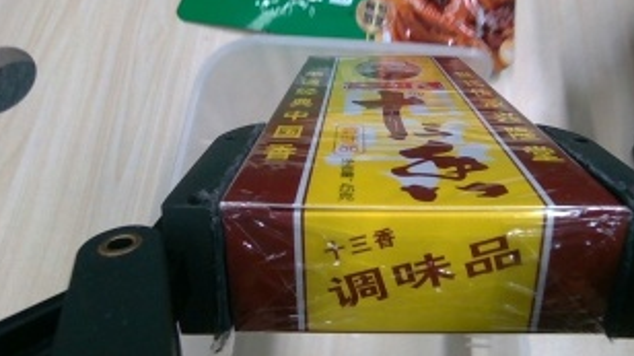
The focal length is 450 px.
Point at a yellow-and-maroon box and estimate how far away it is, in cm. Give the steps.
Pixel: (418, 221)
Endpoints: (227, 193), (610, 193)
Apparent size = 610 - 227 = 383 px
Physical size ≈ 6.1 cm
Depth = focal length × physical size / apparent size = 450 × 6.1 / 383 = 7.2 cm
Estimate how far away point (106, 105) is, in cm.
27.8
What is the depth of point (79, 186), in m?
0.258
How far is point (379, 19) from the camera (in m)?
0.297
